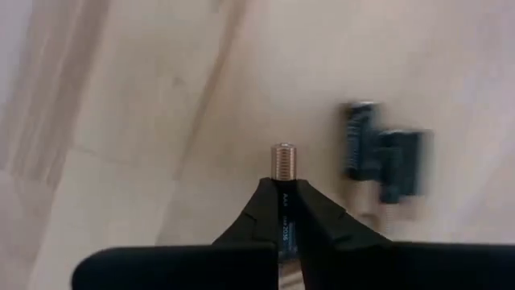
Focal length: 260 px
the dark battery seen at x=362, y=164 width ... 1.2 cm.
camera depth of the dark battery seen at x=362, y=164 ... 11.0 cm.
the dark battery seen at x=362, y=164 length ... 3.4 cm.
